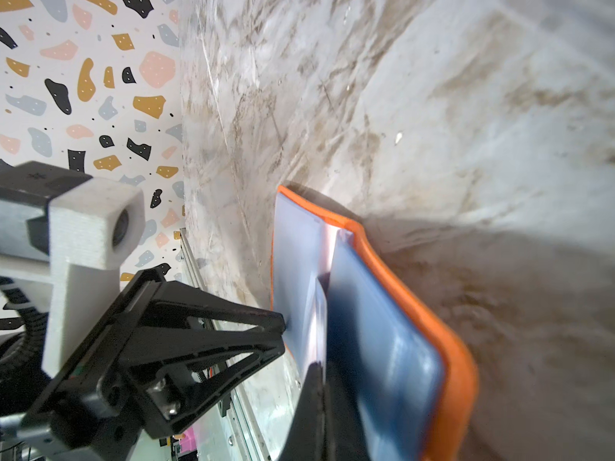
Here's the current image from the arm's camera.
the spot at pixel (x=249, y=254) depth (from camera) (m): 0.238
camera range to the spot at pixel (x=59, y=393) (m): 0.121
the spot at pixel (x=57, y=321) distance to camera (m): 0.122
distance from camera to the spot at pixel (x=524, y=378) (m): 0.064
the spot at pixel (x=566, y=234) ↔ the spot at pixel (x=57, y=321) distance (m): 0.186
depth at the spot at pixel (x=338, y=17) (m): 0.112
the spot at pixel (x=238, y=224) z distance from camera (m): 0.258
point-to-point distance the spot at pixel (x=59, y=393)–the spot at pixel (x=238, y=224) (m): 0.161
